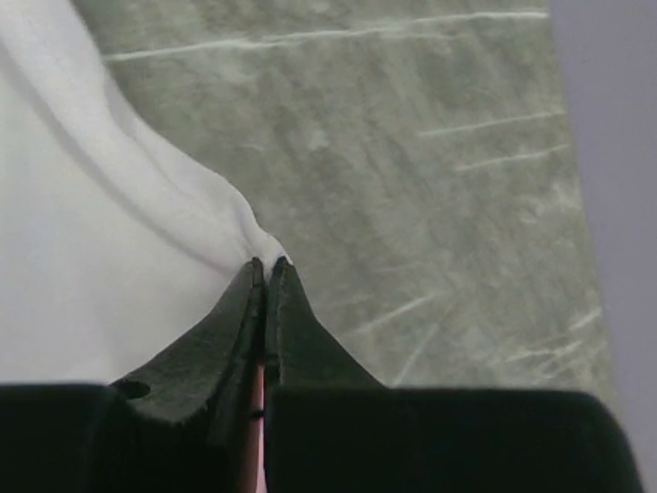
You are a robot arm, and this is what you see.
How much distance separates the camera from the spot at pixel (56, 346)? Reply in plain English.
Roughly 18 cm.
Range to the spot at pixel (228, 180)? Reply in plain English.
Estimated at 20 cm.
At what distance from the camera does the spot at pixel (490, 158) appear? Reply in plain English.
Roughly 27 cm from the viewpoint.
